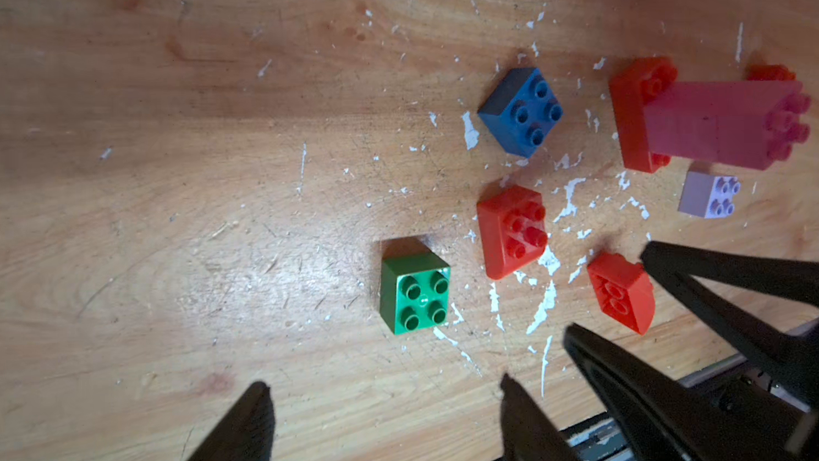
After a vertical flip of this frame, where would the pink tower appear: left or right?
=> right
Turning the photo 90 degrees so its left edge becomes the bottom, would the pink tower be above or below the gripper?
=> above
